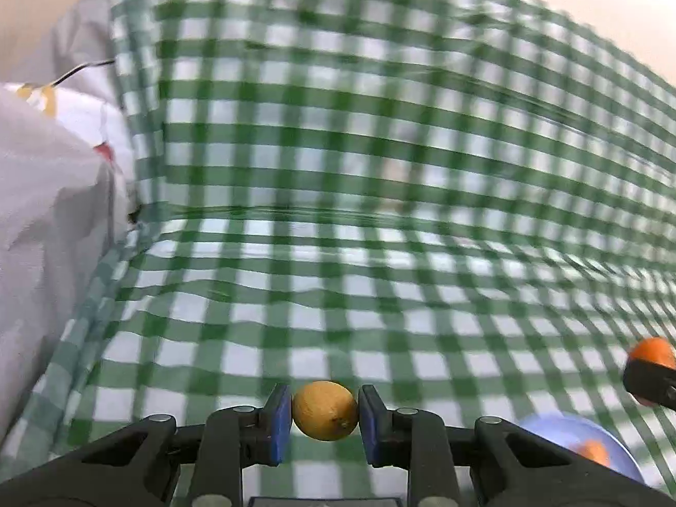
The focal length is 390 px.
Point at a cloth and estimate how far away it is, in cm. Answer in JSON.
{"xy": [389, 317], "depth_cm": 41.0}
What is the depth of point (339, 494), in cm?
25.7
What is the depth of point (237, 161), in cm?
47.7
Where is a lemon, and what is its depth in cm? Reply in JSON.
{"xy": [325, 410], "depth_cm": 13.8}
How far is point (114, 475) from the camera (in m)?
0.062
